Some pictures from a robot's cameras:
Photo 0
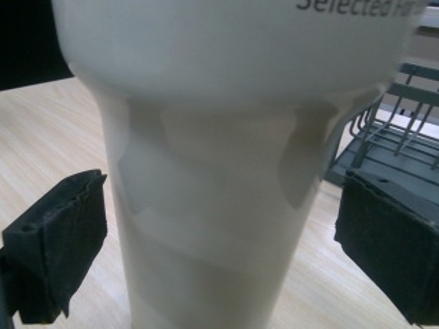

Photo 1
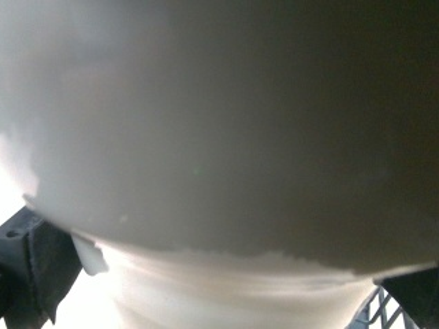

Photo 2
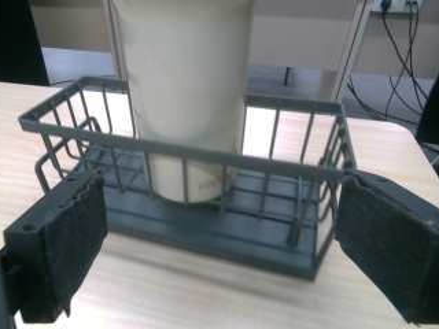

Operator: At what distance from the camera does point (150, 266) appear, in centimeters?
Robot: It's roughly 24.2 cm from the lens.
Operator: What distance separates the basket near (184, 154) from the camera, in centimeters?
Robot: Somewhere near 18.7 cm.
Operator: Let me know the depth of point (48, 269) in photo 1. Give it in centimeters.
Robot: Roughly 6.9 cm from the viewpoint.
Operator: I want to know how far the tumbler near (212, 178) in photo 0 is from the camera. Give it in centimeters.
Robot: It's 7.7 cm away.
